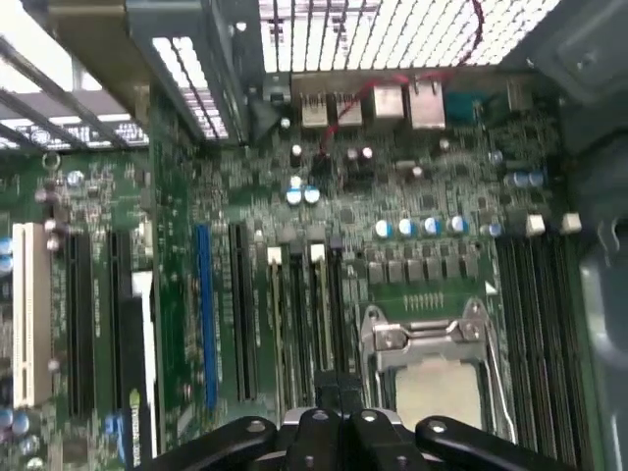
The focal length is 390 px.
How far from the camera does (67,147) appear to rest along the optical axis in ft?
0.645

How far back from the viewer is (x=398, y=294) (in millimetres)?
207

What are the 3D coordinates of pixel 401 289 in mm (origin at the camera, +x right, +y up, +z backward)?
(47, -27, -208)

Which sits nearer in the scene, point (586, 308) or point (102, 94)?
point (102, 94)

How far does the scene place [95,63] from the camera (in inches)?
4.83

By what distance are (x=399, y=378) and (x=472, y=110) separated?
0.497 feet

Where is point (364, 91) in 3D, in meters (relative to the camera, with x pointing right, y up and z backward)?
(0.025, 0.075, -0.194)

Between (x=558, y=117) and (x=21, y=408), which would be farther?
(x=558, y=117)

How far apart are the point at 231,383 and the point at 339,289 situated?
0.073 meters

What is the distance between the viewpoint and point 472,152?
8.61 inches

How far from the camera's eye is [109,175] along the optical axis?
20.4cm

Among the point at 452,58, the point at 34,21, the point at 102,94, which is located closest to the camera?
the point at 34,21

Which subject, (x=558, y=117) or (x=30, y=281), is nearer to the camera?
(x=30, y=281)

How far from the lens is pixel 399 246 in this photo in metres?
0.210

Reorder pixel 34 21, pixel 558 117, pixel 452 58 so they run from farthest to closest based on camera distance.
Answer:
pixel 558 117 > pixel 452 58 > pixel 34 21

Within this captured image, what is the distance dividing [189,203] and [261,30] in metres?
0.080

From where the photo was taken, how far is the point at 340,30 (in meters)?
0.149

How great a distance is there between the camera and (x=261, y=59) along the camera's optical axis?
0.165 m

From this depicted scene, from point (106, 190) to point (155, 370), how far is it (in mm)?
114

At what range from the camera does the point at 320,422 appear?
0.369ft

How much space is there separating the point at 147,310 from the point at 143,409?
0.033 m

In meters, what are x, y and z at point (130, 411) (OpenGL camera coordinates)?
(-0.061, -0.057, -0.129)

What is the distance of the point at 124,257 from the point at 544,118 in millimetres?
246
